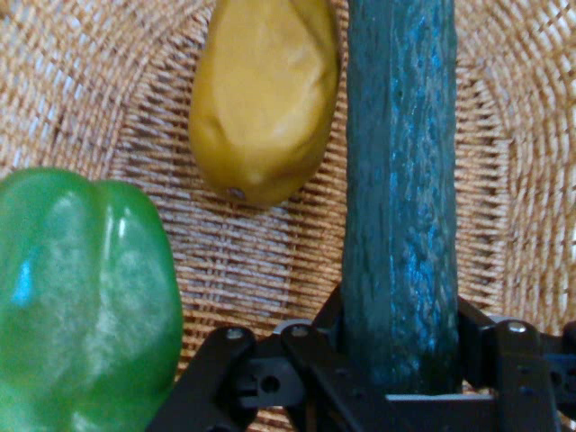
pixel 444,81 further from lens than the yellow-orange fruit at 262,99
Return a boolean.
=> false
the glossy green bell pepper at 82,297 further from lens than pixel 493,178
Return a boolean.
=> false
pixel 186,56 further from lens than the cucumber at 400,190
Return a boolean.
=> true
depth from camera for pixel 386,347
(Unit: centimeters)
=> 14.5 cm
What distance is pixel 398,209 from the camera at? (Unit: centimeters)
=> 14.8 cm
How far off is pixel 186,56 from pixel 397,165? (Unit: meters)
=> 0.140 m
